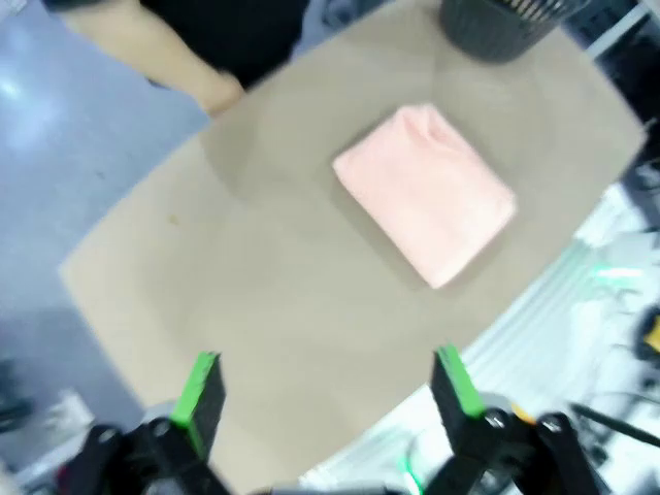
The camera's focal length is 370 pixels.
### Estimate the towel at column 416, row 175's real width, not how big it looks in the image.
The span of the towel at column 416, row 175 from edge to edge is 25.4 cm.

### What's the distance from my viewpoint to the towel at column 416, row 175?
In camera coordinates, the towel at column 416, row 175 has a depth of 57.8 cm.

